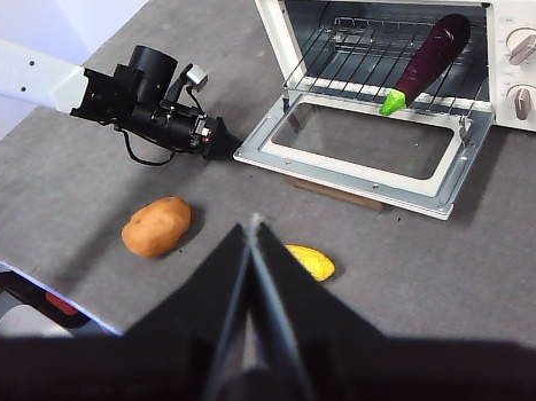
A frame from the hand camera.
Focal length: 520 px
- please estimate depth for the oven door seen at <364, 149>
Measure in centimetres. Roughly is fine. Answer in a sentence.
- The camera sees the oven door seen at <364, 149> at a depth of 70 centimetres.
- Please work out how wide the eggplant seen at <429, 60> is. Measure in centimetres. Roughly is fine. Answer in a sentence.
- For the eggplant seen at <429, 60>, the width is 4 centimetres.
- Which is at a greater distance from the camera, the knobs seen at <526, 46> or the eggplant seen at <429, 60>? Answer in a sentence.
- Between the eggplant seen at <429, 60> and the knobs seen at <526, 46>, the one that lies farther from the camera is the eggplant.
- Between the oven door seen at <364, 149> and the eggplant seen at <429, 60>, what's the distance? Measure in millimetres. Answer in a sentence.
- Going straight from the oven door seen at <364, 149> to the eggplant seen at <429, 60> covers 151 millimetres.
